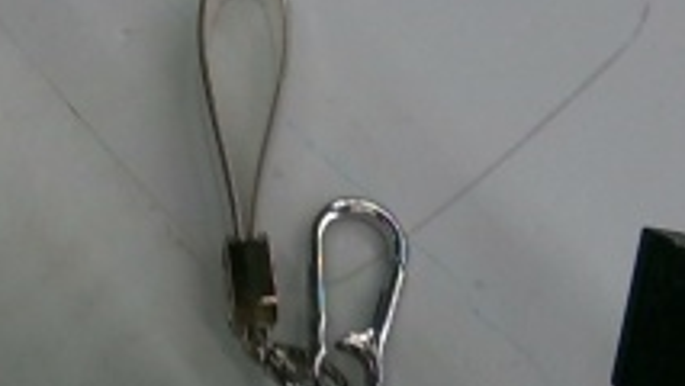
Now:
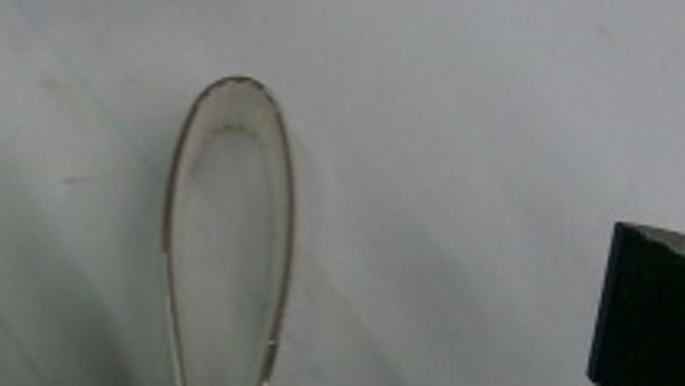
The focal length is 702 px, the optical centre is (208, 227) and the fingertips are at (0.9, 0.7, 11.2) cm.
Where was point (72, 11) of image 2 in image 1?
out of view
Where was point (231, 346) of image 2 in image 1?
[247, 129]
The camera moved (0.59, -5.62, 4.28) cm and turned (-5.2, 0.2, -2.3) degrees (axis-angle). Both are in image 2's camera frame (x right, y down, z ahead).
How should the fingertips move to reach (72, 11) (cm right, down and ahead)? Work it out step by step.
Match in image 1: out of view, so can't triangulate
Depth ≈ 13.3 cm
Right of the camera = (x − centre x) × depth / focal length = (72 − 208) × 13.3 / 702 = -2.6 cm
Down from the camera = (y − centre y) × depth / focal length = (11 − 227) × 13.3 / 702 = -4.1 cm
From the fingertips = (right, down, depth) − fingertips = (-2.6, -4.1, 13.3) − (0.9, 0.7, 11.2) = (-3.5, -4.8, 2.1) cm
Would the fingertips close on that exact spot? no
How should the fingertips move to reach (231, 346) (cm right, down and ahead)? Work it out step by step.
Match in image 1: (247, 129)
Lens distortion: small
With the camera's turn undone = (247, 129) rotated by (5.2, -0.2, 2.3) degrees = (250, 65)
Shift in y = 65 − 346 = -281 px
Pixels from centre = 65 − 227 = -162 px
Depth = (focal length × move down − pixels from centre × move ahead) / shift = (702 × (-5.62) − (-162) × 4.28) / (-281) = (-3945.24 − (-693.36)) / (-281) = -3251.88 / (-281) = 11.6 cm
Right of the camera = (x − centre x) × depth / focal length = (231 − 208) × 11.6 / 702 = 0.4 cm
Down from the camera = (y − centre y) × depth / focal length = (346 − 227) × 11.6 / 702 = 2.0 cm
From the fingertips = (right, down, depth) − fingertips = (0.4, 2.0, 11.6) − (0.9, 0.7, 11.2) = (-0.5, 1.3, 0.4) cm
Would the fingertips close on that exact spot? maybe
